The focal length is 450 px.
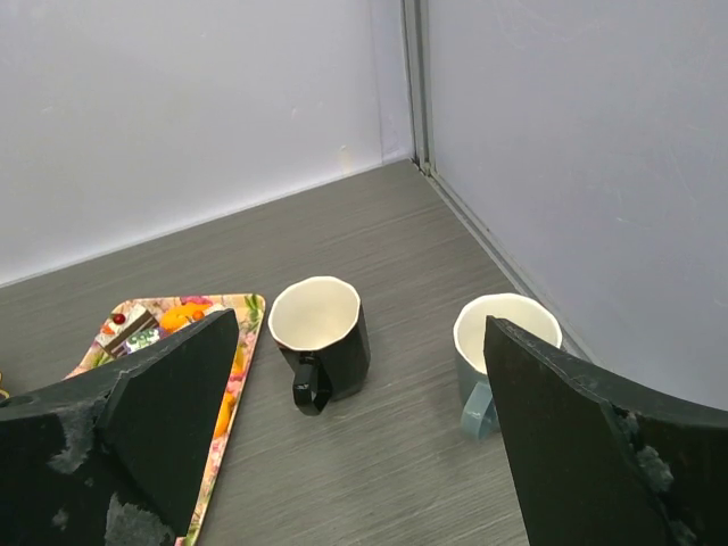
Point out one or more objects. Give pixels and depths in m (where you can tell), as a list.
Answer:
- grey-blue mug [470, 379]: 0.346 m
- black mug [322, 341]

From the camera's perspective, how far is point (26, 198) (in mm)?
637

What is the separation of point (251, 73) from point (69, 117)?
25.0 cm

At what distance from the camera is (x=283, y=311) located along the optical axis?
1.341ft

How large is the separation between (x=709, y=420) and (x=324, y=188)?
692 millimetres

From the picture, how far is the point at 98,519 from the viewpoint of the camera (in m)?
0.08

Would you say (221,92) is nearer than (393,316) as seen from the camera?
No

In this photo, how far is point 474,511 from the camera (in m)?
0.36

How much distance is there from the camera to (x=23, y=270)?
699 mm

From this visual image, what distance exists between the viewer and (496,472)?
0.38 m

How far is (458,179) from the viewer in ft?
2.21

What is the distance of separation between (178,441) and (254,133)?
0.64 metres

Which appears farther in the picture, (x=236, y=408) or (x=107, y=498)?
(x=236, y=408)

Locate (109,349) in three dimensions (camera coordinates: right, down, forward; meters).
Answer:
(-0.296, 0.089, 0.511)

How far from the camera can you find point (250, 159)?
2.315ft

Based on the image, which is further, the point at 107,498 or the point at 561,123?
the point at 561,123

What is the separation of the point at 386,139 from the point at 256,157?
21.9 centimetres

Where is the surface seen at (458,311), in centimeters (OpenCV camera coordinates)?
(10.7, 4.4, 51.0)
